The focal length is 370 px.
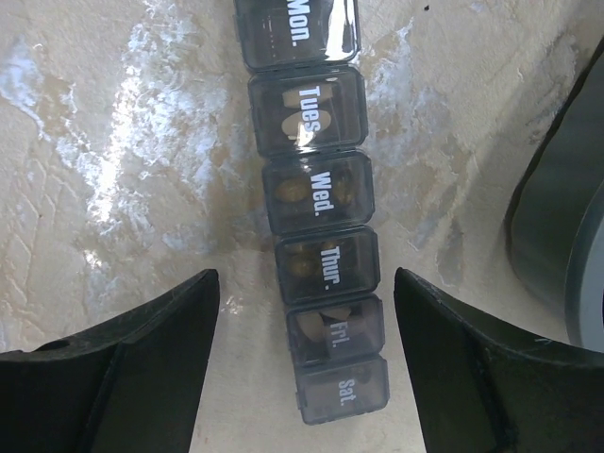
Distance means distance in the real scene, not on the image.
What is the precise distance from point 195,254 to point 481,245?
13.1 cm

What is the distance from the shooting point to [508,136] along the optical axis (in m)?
0.163

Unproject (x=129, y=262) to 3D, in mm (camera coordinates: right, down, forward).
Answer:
(-74, 13, 152)

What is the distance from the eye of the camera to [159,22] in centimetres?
13.1

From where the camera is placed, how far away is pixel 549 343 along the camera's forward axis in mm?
79

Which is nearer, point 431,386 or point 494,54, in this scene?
point 431,386

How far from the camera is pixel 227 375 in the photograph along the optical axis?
0.172m

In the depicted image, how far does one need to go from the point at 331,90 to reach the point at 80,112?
0.092m

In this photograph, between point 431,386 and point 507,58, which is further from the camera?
point 507,58

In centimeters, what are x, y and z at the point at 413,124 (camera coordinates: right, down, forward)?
(4.4, -4.5, 15.5)

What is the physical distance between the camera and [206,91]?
14.0cm

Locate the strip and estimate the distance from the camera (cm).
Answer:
(317, 203), 13.4 cm

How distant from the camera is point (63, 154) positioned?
138 mm

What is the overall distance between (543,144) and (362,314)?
0.369ft

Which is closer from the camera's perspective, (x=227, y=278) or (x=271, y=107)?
(x=271, y=107)

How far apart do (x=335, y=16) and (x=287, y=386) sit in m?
0.157

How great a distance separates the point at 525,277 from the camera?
0.162 meters

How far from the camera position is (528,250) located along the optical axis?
0.151m
